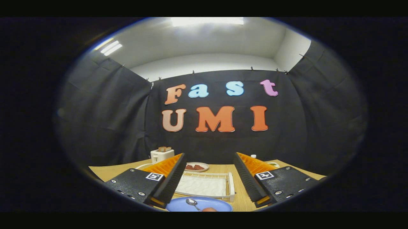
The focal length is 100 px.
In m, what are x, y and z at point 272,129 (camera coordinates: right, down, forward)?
(0.584, 0.108, 0.796)

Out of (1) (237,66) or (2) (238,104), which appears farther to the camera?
(1) (237,66)

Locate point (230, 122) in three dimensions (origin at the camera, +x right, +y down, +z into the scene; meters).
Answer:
(0.197, 0.032, 0.883)

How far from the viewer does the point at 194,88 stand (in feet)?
3.372

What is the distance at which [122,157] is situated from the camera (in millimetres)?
747

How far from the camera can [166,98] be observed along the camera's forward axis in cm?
107.2

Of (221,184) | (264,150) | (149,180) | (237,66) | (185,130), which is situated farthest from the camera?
(237,66)

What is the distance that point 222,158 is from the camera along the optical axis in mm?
820

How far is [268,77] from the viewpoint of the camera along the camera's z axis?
0.910 m

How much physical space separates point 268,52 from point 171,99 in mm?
2193

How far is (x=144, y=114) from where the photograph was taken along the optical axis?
1.059m

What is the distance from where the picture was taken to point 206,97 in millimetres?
976

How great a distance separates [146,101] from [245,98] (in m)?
1.111

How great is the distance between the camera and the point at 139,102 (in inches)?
39.98

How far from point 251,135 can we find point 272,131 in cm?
21.0

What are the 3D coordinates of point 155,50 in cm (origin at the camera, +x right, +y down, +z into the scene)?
(-101.6, -155.3, 143.8)

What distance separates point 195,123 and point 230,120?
316 mm

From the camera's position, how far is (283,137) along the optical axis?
75.8 cm

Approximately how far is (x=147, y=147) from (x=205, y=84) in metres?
0.999

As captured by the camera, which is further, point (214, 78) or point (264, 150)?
point (214, 78)

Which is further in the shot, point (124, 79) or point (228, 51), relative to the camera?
point (228, 51)

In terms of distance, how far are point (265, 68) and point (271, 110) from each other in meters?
1.143

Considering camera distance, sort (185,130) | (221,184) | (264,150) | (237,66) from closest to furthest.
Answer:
(221,184), (264,150), (185,130), (237,66)
